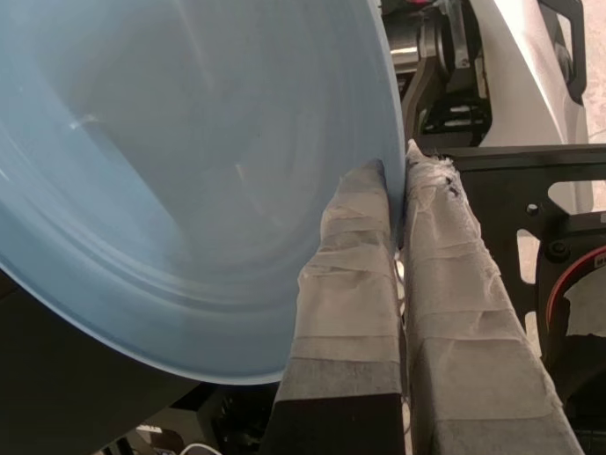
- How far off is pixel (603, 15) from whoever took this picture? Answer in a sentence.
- The depth of pixel (603, 15) is 921 millimeters.
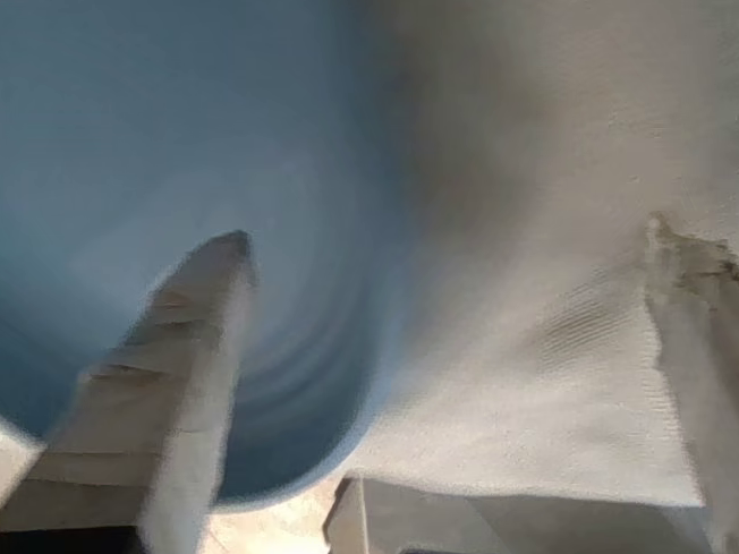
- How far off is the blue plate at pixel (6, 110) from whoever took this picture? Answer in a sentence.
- The depth of the blue plate at pixel (6, 110) is 177 millimeters.
